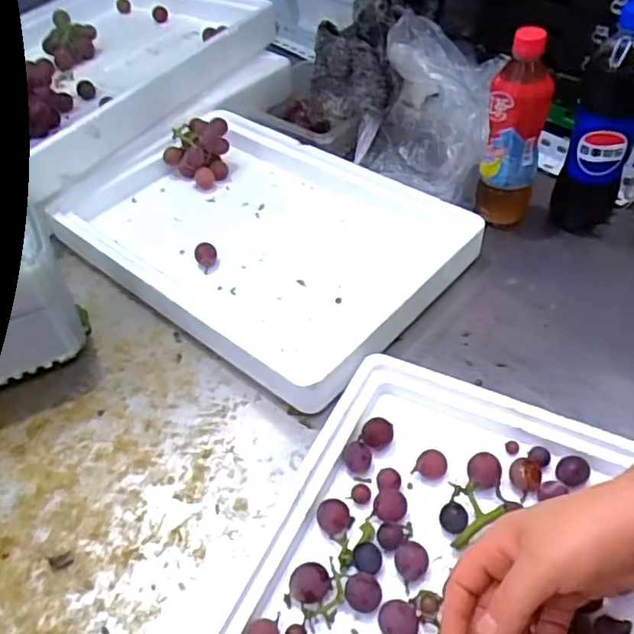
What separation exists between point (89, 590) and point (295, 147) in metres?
0.558

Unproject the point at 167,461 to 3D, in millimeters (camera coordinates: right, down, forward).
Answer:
(-132, 128, 532)

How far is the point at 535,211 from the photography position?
2.439 feet

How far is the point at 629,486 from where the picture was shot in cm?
33.4

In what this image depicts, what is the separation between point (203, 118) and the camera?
0.831 m

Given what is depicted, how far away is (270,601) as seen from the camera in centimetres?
42.9

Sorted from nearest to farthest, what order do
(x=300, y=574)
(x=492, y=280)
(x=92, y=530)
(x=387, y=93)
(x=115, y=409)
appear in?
(x=300, y=574)
(x=92, y=530)
(x=115, y=409)
(x=492, y=280)
(x=387, y=93)

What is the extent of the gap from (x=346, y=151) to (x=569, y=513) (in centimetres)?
64.1

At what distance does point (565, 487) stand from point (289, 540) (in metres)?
0.216

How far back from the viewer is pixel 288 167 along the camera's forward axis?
78.7 cm

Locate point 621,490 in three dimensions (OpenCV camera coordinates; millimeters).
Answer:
(169, 96, 335)

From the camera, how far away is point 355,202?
72.1 cm

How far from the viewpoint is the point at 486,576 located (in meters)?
0.362

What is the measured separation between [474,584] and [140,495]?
0.942 feet

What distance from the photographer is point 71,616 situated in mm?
441

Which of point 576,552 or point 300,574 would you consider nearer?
point 576,552

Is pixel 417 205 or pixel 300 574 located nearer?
pixel 300 574

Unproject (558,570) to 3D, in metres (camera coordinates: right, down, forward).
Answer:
(0.129, 0.135, 0.321)

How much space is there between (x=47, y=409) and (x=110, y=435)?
0.074 meters

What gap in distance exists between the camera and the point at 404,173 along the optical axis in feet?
2.583

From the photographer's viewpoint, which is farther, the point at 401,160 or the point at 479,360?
the point at 401,160

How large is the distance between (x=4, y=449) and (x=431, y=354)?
40.8cm

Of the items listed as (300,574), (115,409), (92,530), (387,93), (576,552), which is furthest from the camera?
(387,93)
